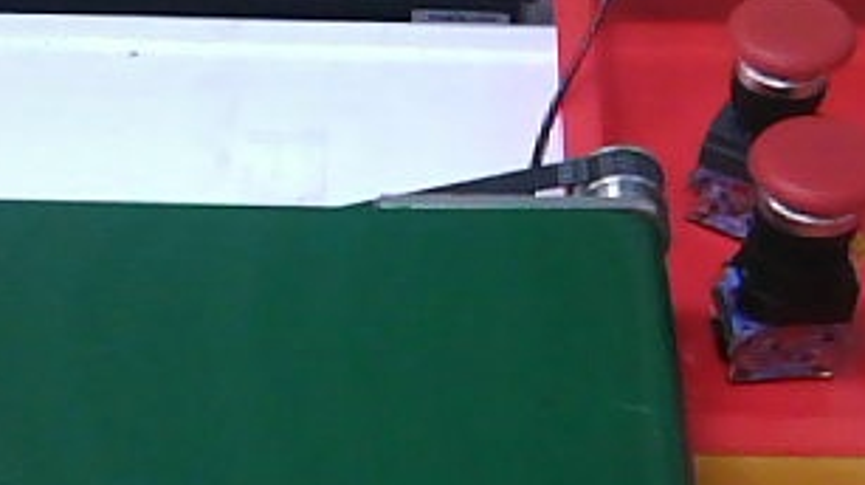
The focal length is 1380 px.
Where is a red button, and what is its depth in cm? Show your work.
Pixel: (795, 38)
Opposite edges: (733, 35), (855, 35)
Size in pixels = 855 - 733 = 122 px
Actual size: about 3.5 cm
Depth = focal length * actual size / size in pixels = 1380 * 3.5 / 122 = 39.6 cm
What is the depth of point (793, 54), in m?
0.41
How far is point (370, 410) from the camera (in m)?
0.33
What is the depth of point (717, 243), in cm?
46.4
